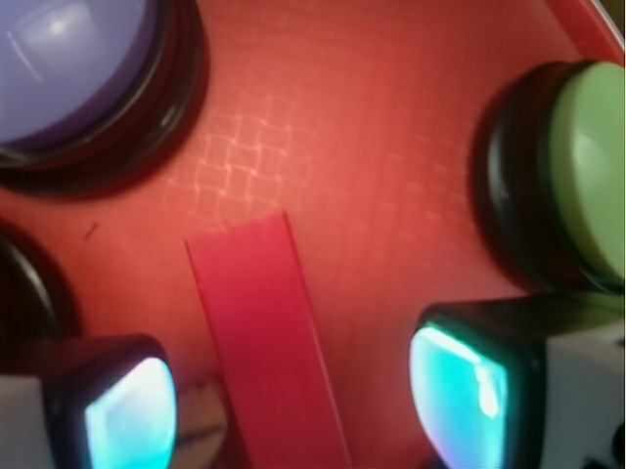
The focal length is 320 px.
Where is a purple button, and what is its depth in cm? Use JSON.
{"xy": [77, 60], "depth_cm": 6.7}
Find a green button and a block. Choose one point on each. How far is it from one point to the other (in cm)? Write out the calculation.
Green button: pixel (581, 177), depth ≈ 7.8 cm
Block: pixel (269, 342), depth ≈ 8.8 cm
Offset in the image plane ≈ 9.4 cm
Depth offset = 8.8 - 7.8 = 1.0 cm
Straight-line distance = sqrt(offset in the image plane^2 + depth offset^2) = sqrt(9.4^2 + 1.0^2) = 9.5 cm
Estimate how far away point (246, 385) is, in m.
0.087
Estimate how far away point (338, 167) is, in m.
0.105
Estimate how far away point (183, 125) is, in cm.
10.0
